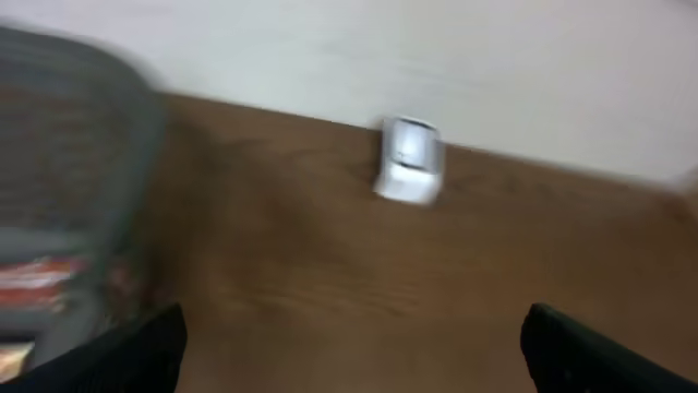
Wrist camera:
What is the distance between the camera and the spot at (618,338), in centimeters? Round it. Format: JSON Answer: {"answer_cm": 60}
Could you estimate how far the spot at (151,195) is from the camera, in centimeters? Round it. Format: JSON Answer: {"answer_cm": 48}
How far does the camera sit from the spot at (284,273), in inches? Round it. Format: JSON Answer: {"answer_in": 19}
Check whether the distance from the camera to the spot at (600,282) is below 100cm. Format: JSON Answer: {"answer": true}
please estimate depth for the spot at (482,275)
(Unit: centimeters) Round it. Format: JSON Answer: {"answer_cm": 58}
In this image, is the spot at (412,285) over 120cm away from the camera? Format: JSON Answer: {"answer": false}
